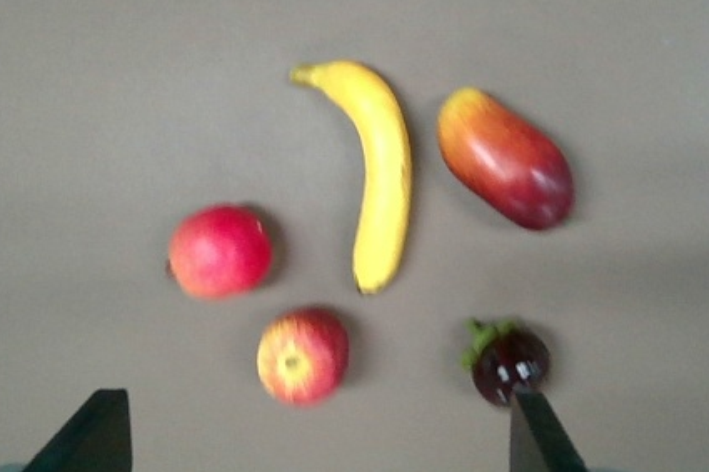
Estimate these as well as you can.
Question: Trimming the image from the top edge downward, which of the banana located at (349, 82) or the all-red round fruit located at (219, 247) stays visible longer?
[A] the all-red round fruit
[B] the banana
Answer: [A] the all-red round fruit

Question: If things can only be pushed leftward in the camera's view, which of the all-red round fruit located at (219, 247) or the banana located at (349, 82) should be pushed to widen the gap between them?
[A] the banana
[B] the all-red round fruit
Answer: [B] the all-red round fruit

Question: Working rightmost-first in the camera view, which should be grasped before the other, the banana located at (349, 82) or the all-red round fruit located at (219, 247)?
[A] the all-red round fruit
[B] the banana
Answer: [B] the banana

